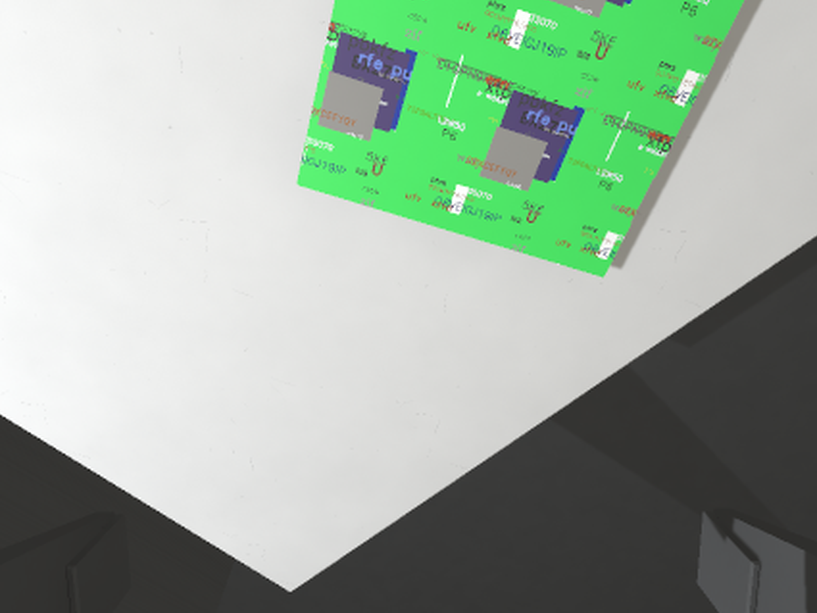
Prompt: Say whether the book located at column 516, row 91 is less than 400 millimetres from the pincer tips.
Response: Yes

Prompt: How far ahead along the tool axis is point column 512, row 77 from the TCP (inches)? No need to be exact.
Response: 6 inches ahead.

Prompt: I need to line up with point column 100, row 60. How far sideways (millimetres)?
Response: 135 millimetres to the left, roughly.

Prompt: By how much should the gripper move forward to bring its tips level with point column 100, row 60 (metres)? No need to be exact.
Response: 0.18 metres.

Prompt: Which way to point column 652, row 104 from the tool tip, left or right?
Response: Right, judging by the image.

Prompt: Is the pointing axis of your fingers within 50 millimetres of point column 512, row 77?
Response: No

